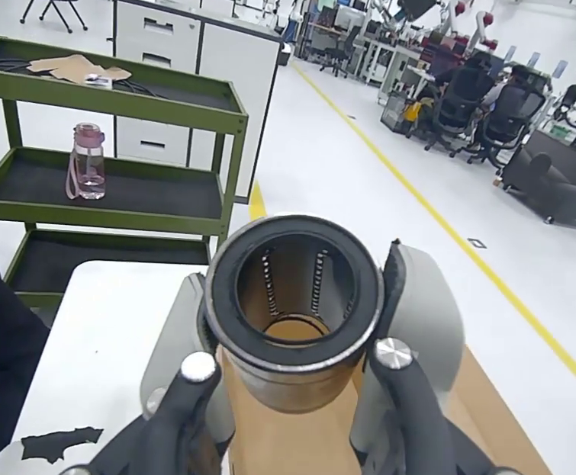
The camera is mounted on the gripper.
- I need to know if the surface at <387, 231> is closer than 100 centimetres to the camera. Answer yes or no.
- no
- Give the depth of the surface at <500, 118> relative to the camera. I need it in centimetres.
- 367.1 centimetres
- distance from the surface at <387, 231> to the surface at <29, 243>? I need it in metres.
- 1.709 metres
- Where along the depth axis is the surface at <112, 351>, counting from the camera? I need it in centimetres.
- 51.6 centimetres
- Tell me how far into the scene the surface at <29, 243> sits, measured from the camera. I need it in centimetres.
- 126.0 centimetres
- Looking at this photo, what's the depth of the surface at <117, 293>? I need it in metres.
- 0.604 metres
